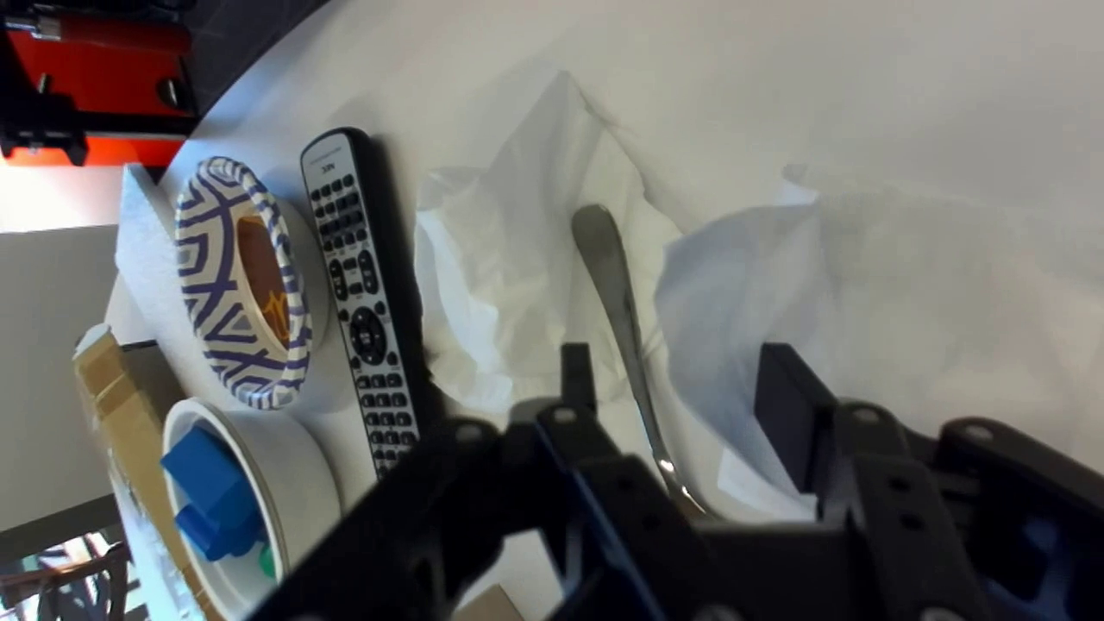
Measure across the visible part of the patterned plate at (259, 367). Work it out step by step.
Actual span ≈ 14.5 cm
Opposite edges: (206, 159), (276, 408)
Span in pixels = sqrt((276 - 206)^2 + (408 - 159)^2) = 259 px
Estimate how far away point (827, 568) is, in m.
0.088
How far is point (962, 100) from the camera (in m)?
0.162
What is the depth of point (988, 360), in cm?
16.5
